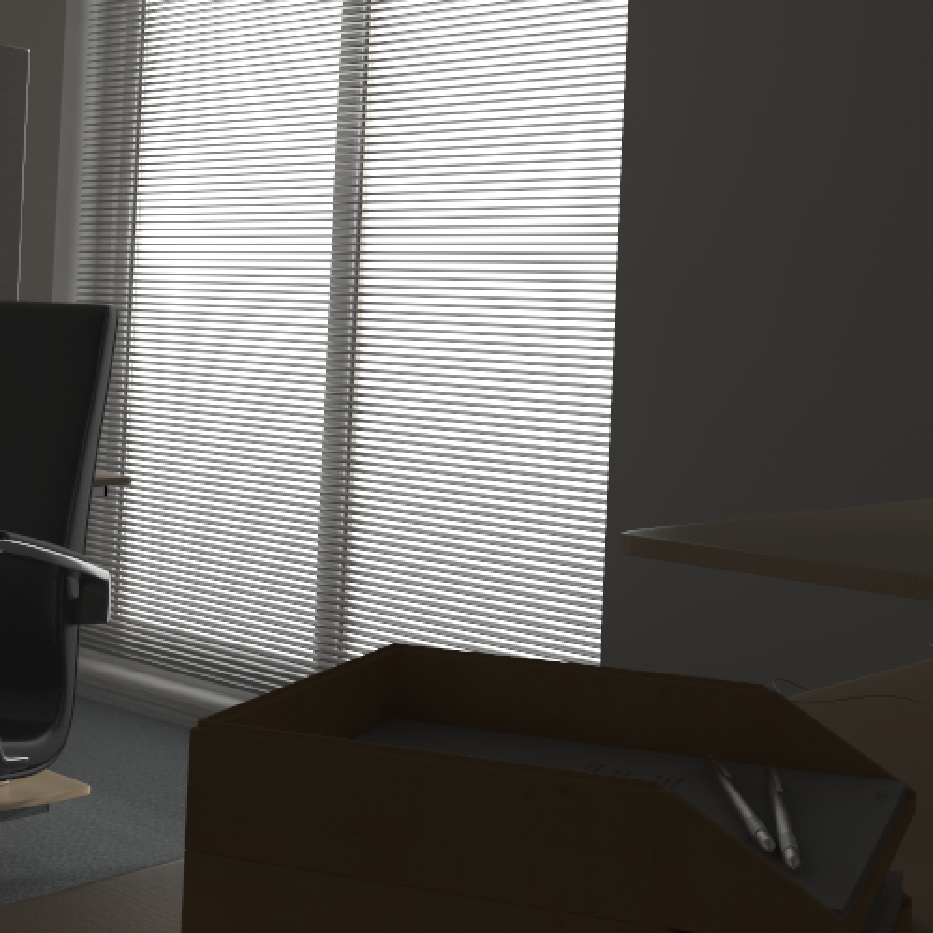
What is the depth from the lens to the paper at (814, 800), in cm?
82.8
